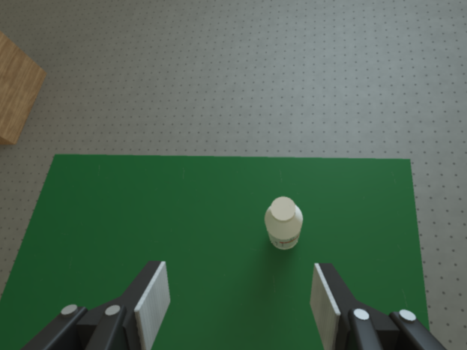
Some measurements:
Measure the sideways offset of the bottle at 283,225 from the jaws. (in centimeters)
5 cm to the right.

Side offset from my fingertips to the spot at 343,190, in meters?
Maybe 0.18 m to the right.

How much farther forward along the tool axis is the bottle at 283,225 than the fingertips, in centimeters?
Close to 19 cm.

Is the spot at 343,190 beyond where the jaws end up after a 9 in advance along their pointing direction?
Yep.

